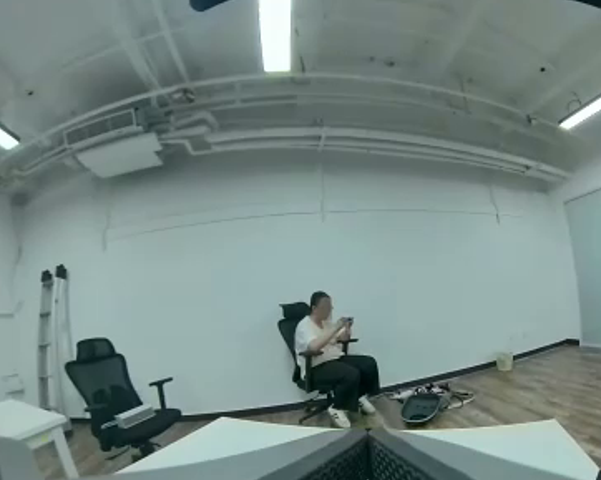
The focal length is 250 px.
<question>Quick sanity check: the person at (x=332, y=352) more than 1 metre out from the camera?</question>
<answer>Yes</answer>
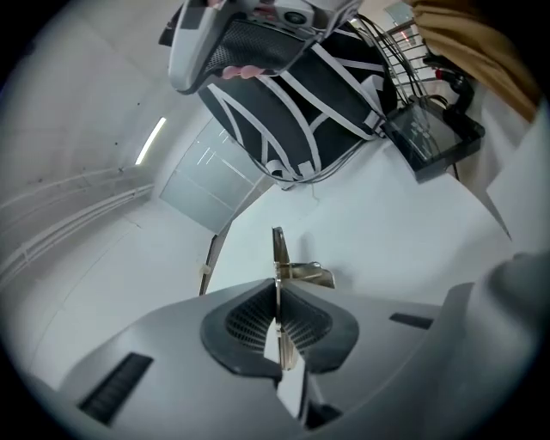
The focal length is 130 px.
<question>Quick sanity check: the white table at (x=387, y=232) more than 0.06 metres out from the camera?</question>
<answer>Yes</answer>
